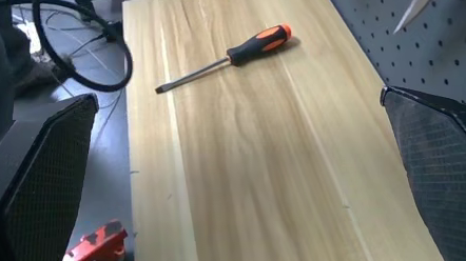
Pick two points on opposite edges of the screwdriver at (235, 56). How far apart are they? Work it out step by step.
Physical size ≈ 17.5 cm
Edge pixels: (161, 93), (290, 29)
Size in the image = √((290 - 161)² + (93 - 29)²) = 144 px
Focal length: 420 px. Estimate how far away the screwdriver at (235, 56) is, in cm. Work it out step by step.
Depth = focal length × physical size / size in the image = 420 × 17.5 / 144 = 51.0 cm
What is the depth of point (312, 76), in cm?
48.3
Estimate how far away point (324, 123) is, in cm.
43.4
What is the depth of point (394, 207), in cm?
36.4
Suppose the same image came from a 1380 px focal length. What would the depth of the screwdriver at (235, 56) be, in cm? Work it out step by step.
Depth = focal length × physical size / size in the image = 1380 × 17.5 / 144 = 167.7 cm
